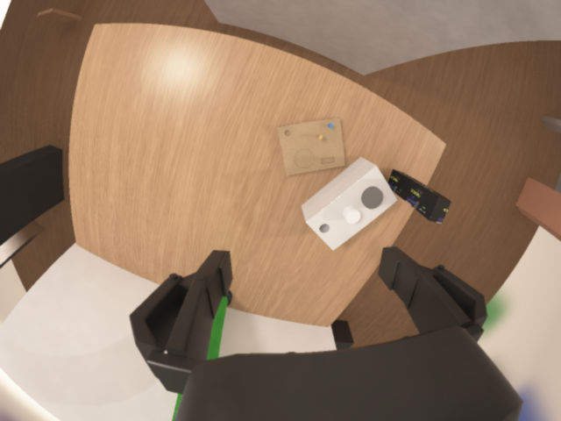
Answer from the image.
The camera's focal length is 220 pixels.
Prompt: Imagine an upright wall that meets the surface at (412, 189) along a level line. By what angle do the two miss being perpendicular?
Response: ~90°

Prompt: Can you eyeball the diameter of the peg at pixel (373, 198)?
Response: ~43 mm

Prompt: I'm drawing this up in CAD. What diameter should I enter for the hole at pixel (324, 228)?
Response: ~21 mm

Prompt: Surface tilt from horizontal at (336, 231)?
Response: ~0°

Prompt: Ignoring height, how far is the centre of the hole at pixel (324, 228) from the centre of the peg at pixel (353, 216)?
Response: ~59 mm

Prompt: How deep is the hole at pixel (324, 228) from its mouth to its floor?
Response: ~21 mm

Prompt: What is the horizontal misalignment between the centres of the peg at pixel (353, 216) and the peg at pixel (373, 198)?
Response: ~52 mm

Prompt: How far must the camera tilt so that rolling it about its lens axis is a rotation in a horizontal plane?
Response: ~25°

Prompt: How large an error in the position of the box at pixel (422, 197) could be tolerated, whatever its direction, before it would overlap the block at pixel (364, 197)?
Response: ~14 mm

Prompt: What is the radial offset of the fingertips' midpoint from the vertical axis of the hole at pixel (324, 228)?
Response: ~140 mm

